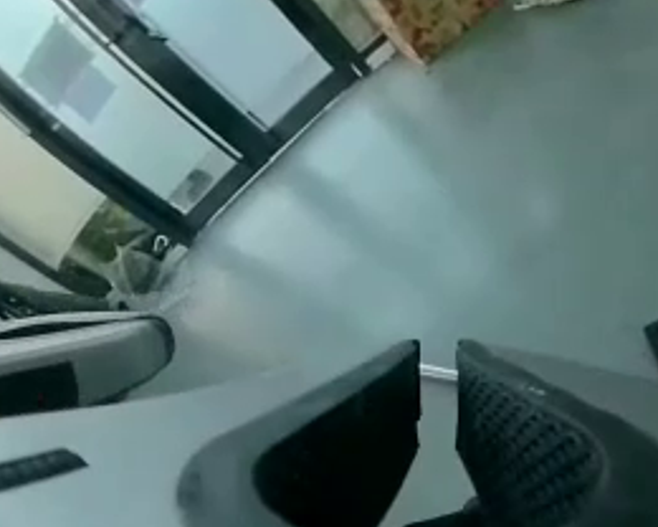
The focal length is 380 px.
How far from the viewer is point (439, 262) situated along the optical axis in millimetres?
1059

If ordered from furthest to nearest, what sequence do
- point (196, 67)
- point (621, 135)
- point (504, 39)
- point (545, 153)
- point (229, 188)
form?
point (229, 188)
point (196, 67)
point (504, 39)
point (545, 153)
point (621, 135)

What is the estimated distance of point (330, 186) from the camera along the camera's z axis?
172.4 cm

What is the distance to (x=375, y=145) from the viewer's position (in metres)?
1.623

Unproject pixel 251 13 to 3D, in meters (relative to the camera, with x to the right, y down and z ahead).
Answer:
(-0.487, -1.292, 1.818)

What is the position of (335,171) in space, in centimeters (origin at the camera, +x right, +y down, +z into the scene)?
(2.0, -41.9, 175.3)

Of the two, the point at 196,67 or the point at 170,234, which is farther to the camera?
the point at 170,234

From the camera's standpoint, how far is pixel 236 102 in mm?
2127

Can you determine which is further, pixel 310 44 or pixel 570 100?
pixel 310 44

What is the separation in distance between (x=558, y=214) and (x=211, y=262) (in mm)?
1874

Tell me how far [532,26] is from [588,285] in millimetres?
1205

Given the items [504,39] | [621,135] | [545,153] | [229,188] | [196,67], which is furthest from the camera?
[229,188]

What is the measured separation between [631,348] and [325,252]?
1.087m

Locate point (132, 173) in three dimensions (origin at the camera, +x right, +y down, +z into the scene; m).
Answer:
(-1.219, -0.491, 2.312)

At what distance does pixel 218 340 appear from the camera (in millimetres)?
1749

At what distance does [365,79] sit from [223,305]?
145.4 cm

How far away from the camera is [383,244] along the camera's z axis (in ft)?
4.166

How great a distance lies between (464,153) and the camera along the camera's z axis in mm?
1187

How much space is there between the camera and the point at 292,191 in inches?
77.33

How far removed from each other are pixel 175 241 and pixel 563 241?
2375 millimetres

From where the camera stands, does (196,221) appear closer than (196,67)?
No

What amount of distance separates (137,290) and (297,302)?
4.602ft

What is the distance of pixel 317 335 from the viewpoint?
1.293m
